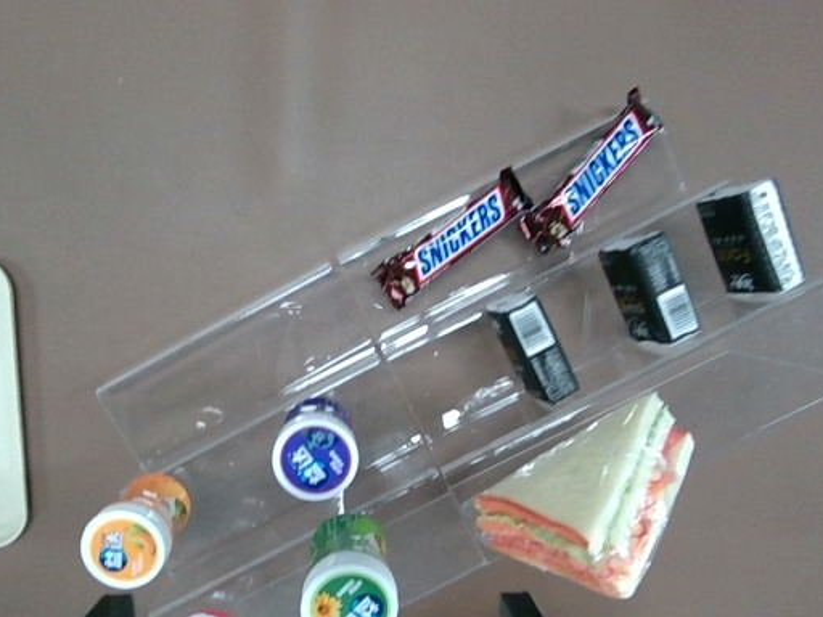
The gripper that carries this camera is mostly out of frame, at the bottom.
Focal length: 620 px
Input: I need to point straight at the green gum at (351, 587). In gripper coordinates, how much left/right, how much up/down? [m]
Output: 0.003 to the right and 0.083 down
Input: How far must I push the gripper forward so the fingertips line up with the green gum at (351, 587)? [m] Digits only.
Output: 0.182
